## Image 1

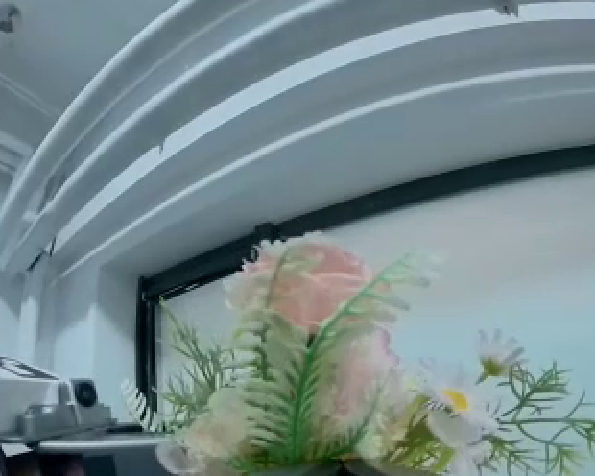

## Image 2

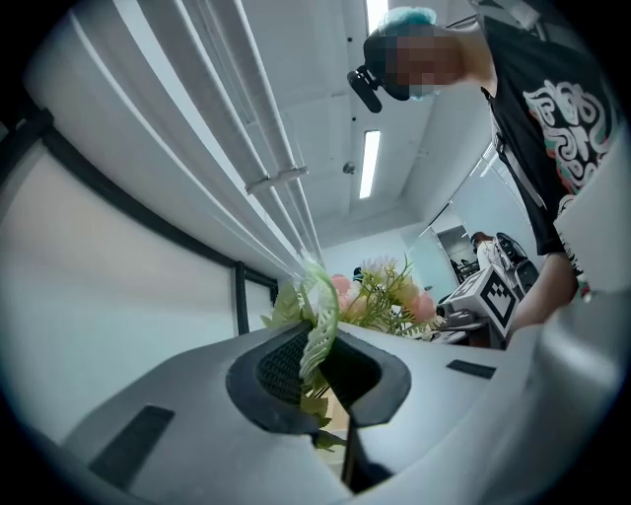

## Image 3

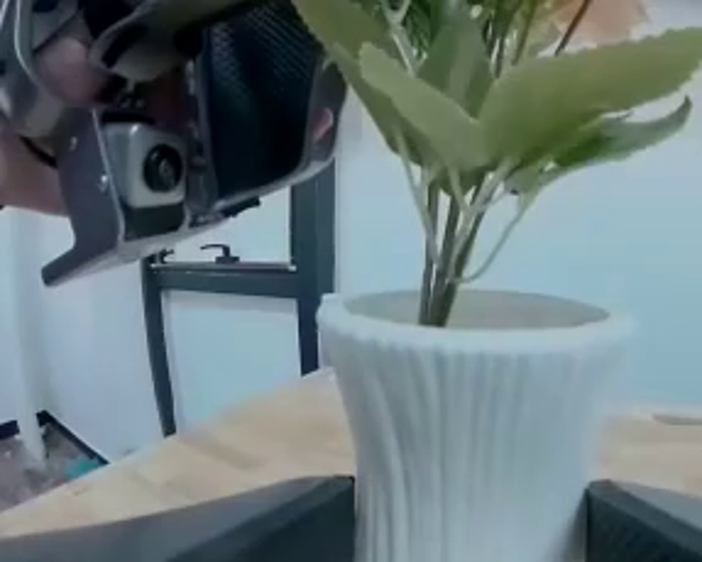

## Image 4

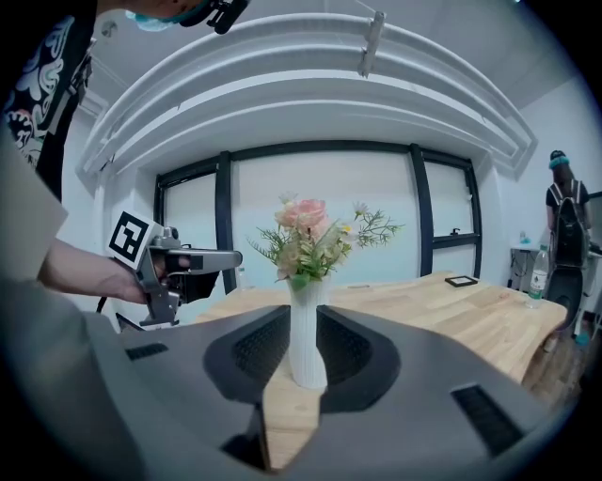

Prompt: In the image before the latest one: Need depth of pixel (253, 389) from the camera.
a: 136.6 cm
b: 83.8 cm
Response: a

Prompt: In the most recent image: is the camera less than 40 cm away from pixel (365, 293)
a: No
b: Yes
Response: a

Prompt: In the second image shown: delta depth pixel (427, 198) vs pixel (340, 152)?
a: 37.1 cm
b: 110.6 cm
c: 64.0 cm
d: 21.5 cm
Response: c

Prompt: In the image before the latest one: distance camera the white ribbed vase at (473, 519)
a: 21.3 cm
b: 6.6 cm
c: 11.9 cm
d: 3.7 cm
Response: b

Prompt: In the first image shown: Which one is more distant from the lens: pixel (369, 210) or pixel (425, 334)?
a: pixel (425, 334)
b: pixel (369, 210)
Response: b

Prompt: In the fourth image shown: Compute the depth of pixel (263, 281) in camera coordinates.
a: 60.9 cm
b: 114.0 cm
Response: b

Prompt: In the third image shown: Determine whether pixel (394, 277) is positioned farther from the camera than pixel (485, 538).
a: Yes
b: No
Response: a

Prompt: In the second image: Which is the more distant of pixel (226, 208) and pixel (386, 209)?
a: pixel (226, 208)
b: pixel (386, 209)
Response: b

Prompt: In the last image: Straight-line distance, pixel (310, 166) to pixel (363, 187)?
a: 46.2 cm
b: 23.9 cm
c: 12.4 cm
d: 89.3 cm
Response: a

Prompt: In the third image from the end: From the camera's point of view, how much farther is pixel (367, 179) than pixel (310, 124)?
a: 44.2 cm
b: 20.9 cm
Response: a

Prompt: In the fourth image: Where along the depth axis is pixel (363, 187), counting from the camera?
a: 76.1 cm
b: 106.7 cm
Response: b

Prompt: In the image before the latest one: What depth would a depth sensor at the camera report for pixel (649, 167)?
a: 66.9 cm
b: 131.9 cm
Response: a

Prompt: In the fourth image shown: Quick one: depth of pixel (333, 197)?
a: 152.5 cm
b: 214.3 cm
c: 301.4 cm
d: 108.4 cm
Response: d

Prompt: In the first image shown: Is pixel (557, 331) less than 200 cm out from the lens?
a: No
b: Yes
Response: b

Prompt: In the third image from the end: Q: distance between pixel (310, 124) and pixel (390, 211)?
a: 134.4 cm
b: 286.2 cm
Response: b

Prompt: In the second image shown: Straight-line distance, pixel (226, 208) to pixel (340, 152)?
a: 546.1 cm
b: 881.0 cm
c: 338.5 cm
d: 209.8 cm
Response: d

